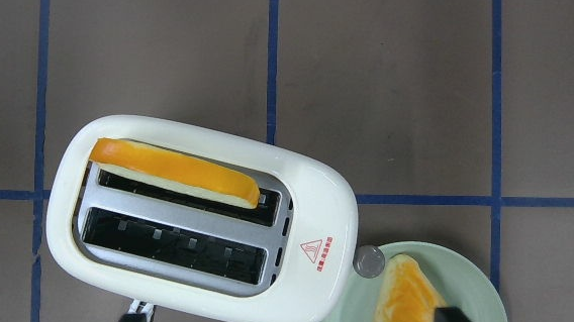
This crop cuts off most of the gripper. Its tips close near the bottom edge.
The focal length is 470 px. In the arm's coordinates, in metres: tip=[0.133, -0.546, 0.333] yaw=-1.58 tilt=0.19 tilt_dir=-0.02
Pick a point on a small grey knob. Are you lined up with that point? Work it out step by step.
Small grey knob: pixel (368, 263)
Where the gripper would land: (270, 250)
Offset right in the image ~ 0.073 m
Offset up in the image ~ -0.013 m
Image right, in the arm's axes = (cos(yaw), sin(yaw)) = (cos(-1.58), sin(-1.58)) = (-0.009, -1.000)
Image up, in the arm's axes = (-sin(yaw), cos(yaw)) = (1.000, -0.009)
Move = offset right * image right + offset up * image up = 0.073 * (-0.009, -1.000) + (-0.013) * (1.000, -0.009) = (-0.014, -0.073) m
New position = tip + move = (0.133, -0.546) + (-0.014, -0.073) = (0.119, -0.619) m
Distance to move = sqrt((-0.014)**2 + (-0.073)**2) = 0.074 m
Lined up (within 0.02 m)? 0.074 >= 0.02, so no
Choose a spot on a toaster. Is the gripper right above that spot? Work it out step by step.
Toaster: pixel (269, 265)
Where the gripper would land: (270, 250)
Offset right in the image ~ -0.001 m
Offset up in the image ~ -0.010 m
Image right, in the arm's axes = (cos(yaw), sin(yaw)) = (cos(-1.58), sin(-1.58)) = (-0.009, -1.000)
Image up, in the arm's axes = (-sin(yaw), cos(yaw)) = (1.000, -0.009)
Move = offset right * image right + offset up * image up = -0.001 * (-0.009, -1.000) + (-0.010) * (1.000, -0.009) = (-0.010, 0.001) m
New position = tip + move = (0.133, -0.546) + (-0.010, 0.001) = (0.123, -0.545) m
Distance to move = sqrt((-0.010)**2 + 0.001**2) = 0.010 m
Lined up (within 0.02 m)? 0.010 < 0.02, so yes
